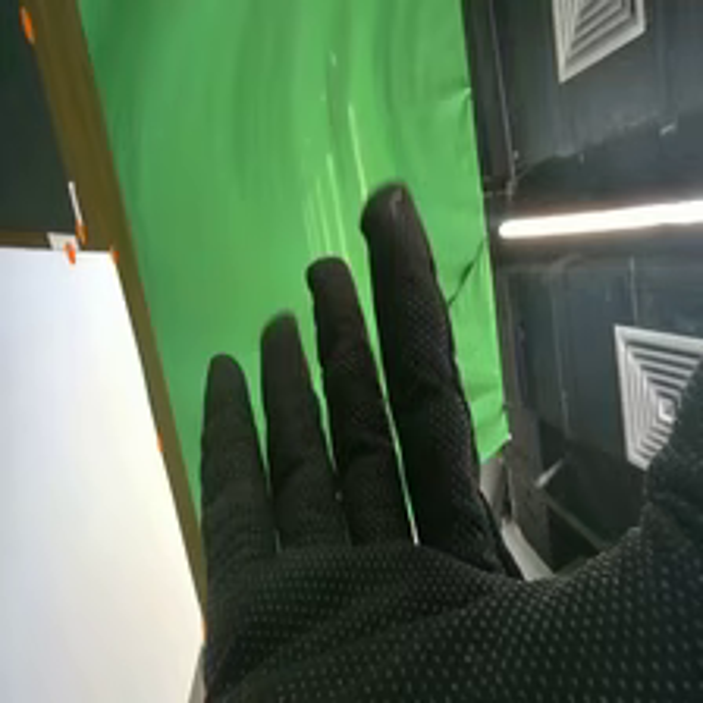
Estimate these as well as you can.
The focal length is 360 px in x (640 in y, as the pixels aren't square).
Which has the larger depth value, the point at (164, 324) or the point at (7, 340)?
the point at (164, 324)

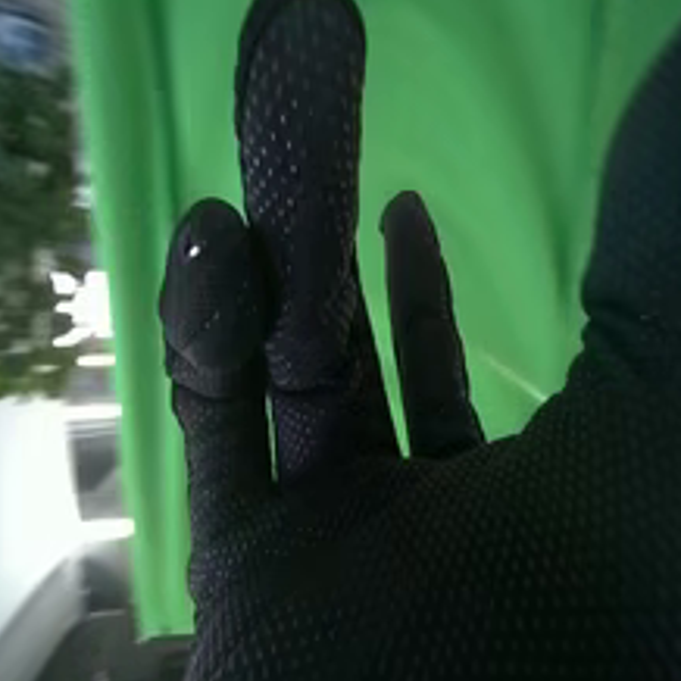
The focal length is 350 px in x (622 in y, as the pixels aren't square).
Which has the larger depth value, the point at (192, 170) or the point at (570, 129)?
the point at (192, 170)

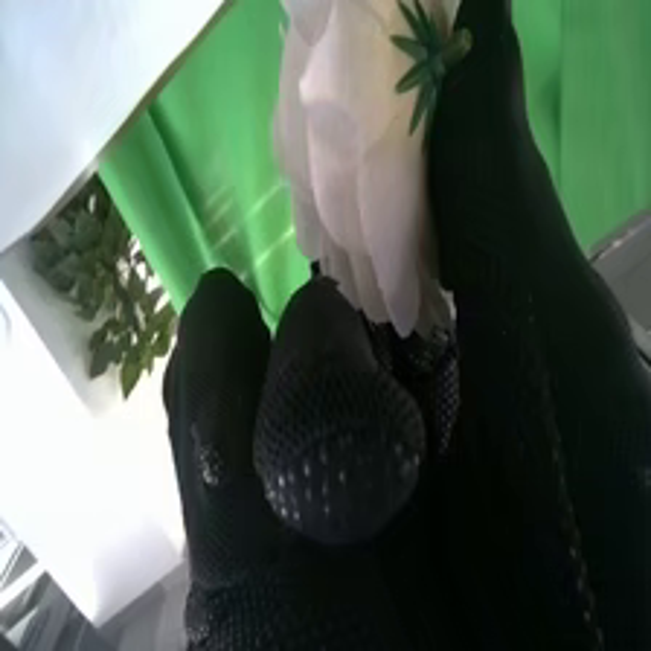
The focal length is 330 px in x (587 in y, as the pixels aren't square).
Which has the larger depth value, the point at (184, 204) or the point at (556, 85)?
the point at (184, 204)

